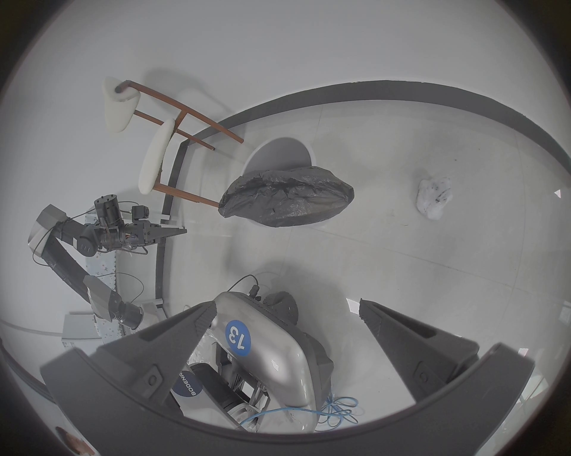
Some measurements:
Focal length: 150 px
Which is nearer to us in this shot, pixel 272,102 or pixel 413,172?
Options: pixel 272,102 | pixel 413,172
Answer: pixel 413,172
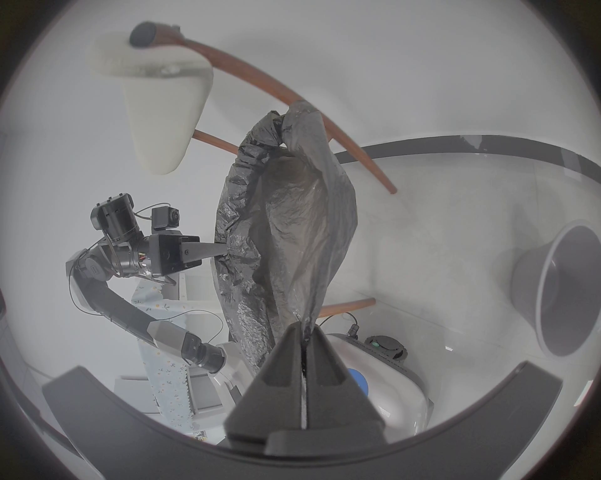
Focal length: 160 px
Which is nearer to us in this shot, pixel 396,228 or pixel 421,248?
Options: pixel 396,228 | pixel 421,248
Answer: pixel 421,248
